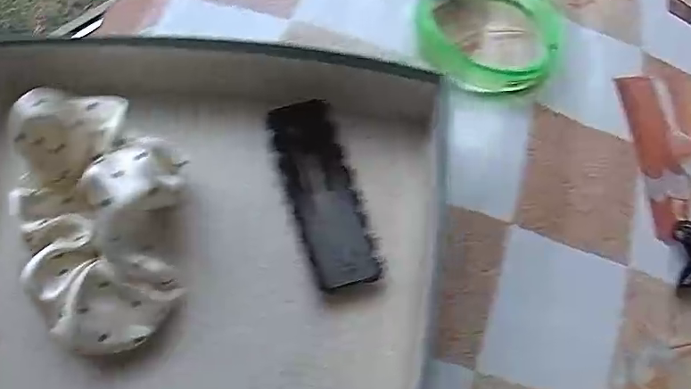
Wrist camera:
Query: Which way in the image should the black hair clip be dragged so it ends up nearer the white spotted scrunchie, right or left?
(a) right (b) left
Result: (b)
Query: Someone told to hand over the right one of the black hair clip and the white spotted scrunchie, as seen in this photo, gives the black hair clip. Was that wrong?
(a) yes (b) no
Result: (b)
